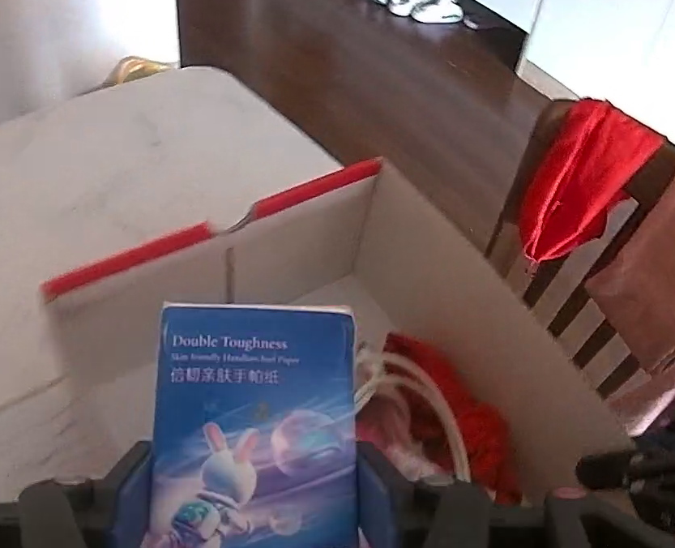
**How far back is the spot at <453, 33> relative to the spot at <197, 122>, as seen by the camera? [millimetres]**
approx. 1738 mm

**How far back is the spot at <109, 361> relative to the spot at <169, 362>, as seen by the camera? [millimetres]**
approx. 200 mm

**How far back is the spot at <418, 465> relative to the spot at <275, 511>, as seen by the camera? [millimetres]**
approx. 185 mm

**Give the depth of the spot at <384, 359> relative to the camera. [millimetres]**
approx. 338 mm

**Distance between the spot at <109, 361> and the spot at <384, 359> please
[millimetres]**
approx. 164 mm

